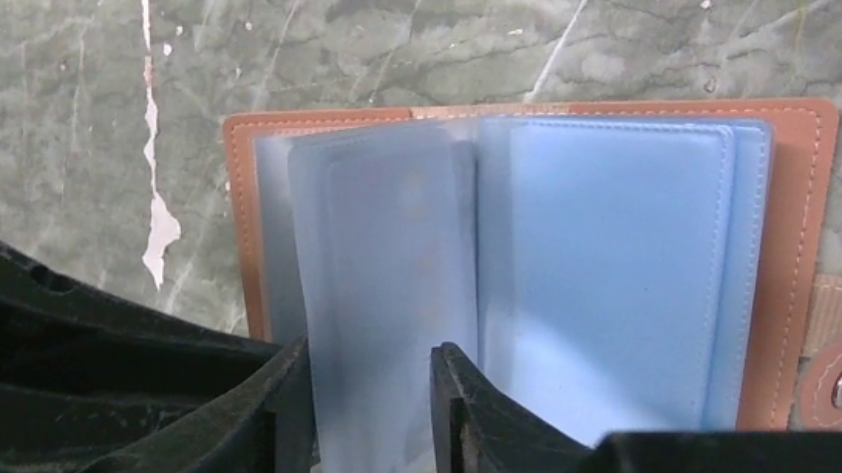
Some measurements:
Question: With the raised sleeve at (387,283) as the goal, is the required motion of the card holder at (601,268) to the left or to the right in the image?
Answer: Left

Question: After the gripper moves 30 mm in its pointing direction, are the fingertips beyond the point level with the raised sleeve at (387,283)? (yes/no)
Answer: Yes

